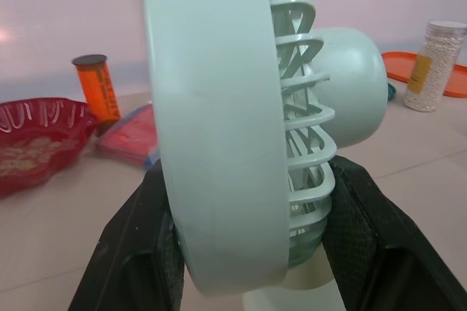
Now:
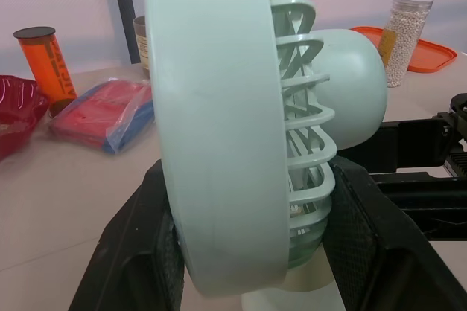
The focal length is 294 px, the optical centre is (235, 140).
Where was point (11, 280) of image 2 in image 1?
[62, 285]
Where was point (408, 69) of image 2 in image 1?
[444, 94]
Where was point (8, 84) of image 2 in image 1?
[61, 105]
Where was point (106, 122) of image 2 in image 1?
[147, 141]
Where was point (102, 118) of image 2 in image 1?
[144, 138]
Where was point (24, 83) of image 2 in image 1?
[75, 105]
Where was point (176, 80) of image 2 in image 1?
moved
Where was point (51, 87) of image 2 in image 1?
[99, 108]
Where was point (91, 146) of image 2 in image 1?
[133, 164]
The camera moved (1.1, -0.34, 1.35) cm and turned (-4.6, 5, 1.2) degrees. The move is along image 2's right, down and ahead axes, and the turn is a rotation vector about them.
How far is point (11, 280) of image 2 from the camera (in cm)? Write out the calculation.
Same point in image 1: (62, 285)
Lens distortion: small
With the camera's turn undone = (62, 285) rotated by (4.6, -5, -1.2) degrees = (36, 268)
Parallax in x = 36 - 11 = 25 px
Pixels from centre = 36 - 235 = -199 px
Depth = (focal length · move right - pixels from centre · move ahead) / parallax = (294 · 1.1 - (-199) · 1.35) / 25 = (323.4 - (-268.65)) / 25 = 592.05 / 25 = 23.7 cm
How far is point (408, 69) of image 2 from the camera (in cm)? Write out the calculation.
Same point in image 1: (444, 94)
Lens distortion: small
With the camera's turn undone = (444, 94) rotated by (4.6, -5, -1.2) degrees = (409, 69)
Parallax in x = 409 - 408 = 1 px, too small to triangulate
Depth by eye ≈ 55.6 cm
